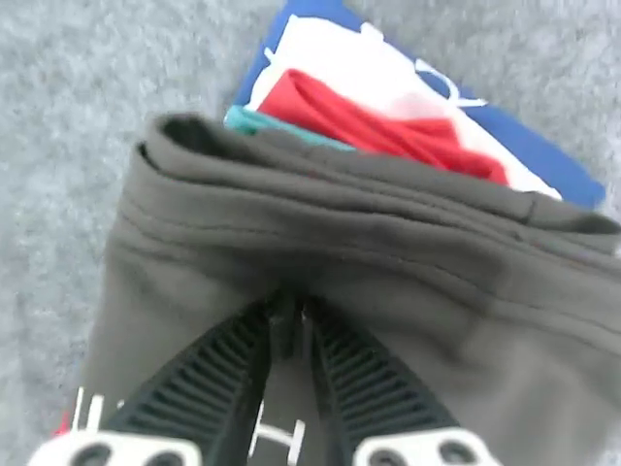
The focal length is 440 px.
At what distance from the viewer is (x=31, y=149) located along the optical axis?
0.497 feet

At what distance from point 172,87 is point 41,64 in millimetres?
43

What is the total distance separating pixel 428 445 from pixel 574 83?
0.603ft

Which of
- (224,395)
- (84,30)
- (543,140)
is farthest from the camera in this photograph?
(543,140)

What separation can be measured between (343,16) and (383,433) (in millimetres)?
140

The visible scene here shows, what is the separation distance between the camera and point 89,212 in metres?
0.159

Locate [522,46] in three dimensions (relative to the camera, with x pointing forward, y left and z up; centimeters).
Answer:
(18.6, -8.6, 8.0)

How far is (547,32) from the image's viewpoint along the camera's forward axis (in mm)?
188

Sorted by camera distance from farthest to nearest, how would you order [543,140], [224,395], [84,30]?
1. [543,140]
2. [84,30]
3. [224,395]

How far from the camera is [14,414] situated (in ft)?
0.537

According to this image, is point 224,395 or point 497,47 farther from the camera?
point 497,47

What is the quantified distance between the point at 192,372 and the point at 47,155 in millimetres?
106

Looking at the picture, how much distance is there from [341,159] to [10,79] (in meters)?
0.115

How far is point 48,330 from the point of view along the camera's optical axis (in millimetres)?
162

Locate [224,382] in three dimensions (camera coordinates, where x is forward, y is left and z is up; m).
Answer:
(0.093, 0.020, -0.031)

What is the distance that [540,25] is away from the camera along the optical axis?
0.187 meters

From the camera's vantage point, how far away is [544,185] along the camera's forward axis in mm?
174

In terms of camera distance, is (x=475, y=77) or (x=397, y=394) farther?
(x=475, y=77)

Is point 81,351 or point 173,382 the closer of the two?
point 173,382

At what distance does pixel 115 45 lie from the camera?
0.153 meters

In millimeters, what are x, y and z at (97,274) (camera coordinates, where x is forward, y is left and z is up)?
(163, 83, -15)

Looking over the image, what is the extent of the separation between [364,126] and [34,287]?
0.430ft

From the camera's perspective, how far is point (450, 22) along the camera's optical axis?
17.8 cm
